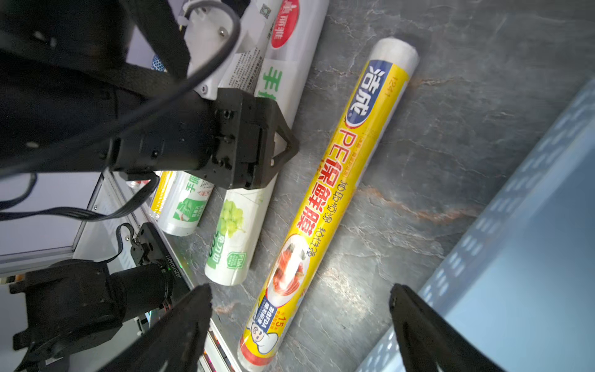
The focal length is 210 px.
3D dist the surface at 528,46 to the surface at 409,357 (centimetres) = 21
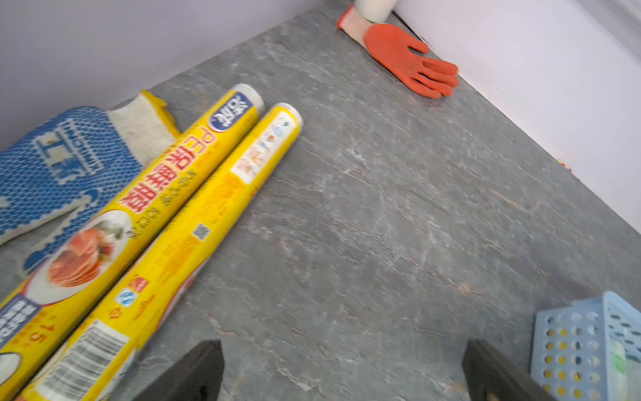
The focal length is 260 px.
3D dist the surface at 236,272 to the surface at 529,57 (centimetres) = 57
